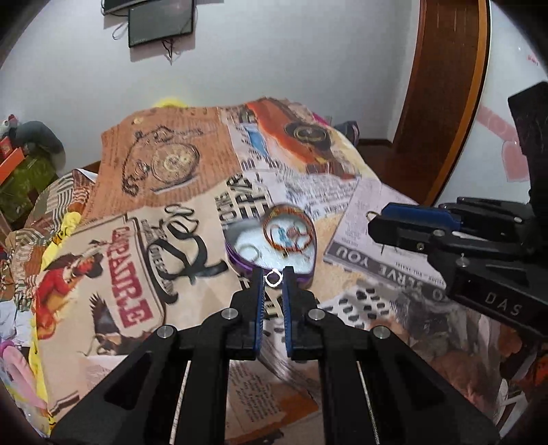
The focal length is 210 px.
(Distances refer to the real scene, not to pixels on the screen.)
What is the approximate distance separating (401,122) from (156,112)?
2.090m

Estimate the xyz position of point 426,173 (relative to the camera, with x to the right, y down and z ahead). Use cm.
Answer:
(141.9, -44.8, 156.0)

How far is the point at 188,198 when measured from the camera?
0.419m

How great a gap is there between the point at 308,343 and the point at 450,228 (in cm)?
11.5

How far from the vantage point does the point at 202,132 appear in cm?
52.8

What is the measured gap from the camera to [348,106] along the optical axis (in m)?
1.534

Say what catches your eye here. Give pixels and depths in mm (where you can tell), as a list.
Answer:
- silver hoop (254,251)
- wooden door (445,85)
- small silver ring (273,278)
- purple heart-shaped tin (236,264): 209 mm
- bedspread (164,239): 254 mm

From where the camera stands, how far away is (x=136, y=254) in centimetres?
21.9

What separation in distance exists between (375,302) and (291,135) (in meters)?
0.573

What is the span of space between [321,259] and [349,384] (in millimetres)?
198

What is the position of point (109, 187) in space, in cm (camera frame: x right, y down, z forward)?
(-41.1, -8.4, 39.9)

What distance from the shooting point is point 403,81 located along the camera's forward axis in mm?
1416

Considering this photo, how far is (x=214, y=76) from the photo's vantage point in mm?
1057

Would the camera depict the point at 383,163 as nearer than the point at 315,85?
No

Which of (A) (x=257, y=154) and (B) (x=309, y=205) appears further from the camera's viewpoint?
(A) (x=257, y=154)

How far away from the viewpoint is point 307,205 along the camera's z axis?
298 millimetres

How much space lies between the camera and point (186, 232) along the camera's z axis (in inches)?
11.04

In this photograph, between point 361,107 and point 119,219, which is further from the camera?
point 361,107
